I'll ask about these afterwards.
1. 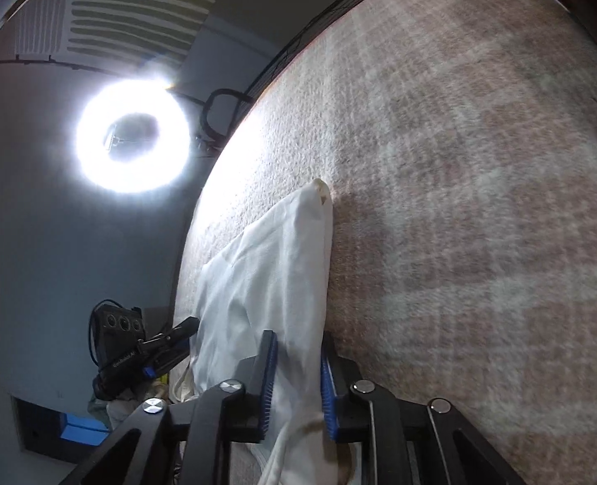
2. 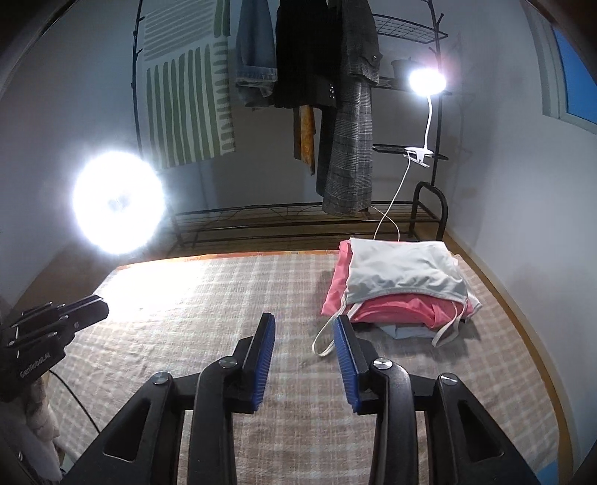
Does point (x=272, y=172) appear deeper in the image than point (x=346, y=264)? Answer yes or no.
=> Yes
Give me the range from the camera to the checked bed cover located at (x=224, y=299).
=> It's about 48.5 cm away.
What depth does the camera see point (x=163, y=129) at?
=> Somewhere near 78.5 cm.
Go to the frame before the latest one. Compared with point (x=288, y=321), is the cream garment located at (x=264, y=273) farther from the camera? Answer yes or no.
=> Yes
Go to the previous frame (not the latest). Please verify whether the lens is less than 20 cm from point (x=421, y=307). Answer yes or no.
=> Yes
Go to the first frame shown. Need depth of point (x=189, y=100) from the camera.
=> Depth: 90.6 cm.
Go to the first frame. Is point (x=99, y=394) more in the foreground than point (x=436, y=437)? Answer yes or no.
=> No
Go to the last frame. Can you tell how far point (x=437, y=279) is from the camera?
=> The depth is 38.5 cm.
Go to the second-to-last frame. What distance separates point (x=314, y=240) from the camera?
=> I'd estimate 13.0 cm.
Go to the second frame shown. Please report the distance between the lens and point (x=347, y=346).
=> Somewhere near 9.3 cm.
